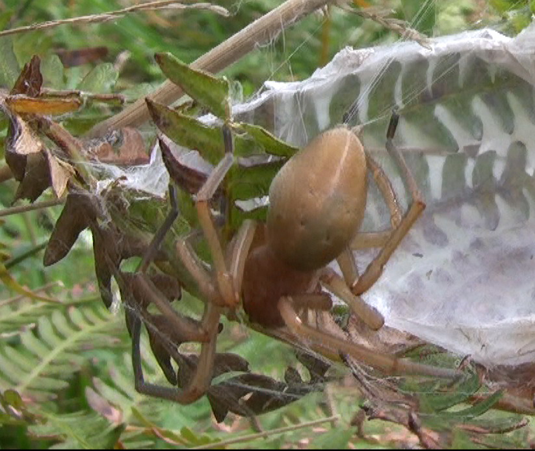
Input: depth of the spider at [289, 258]
Output: Roughly 116mm from the viewpoint.
Input: How far into the scene is the withered leaf at [256, 394], counting from the camera?
Output: Around 115mm.
Input: How far does the surface at [498, 69] lie from the point of view of this shot?
Output: 115mm, roughly.
Input: Tell me the distance from the viewpoint to the surface at [461, 377].
Output: Roughly 112mm.
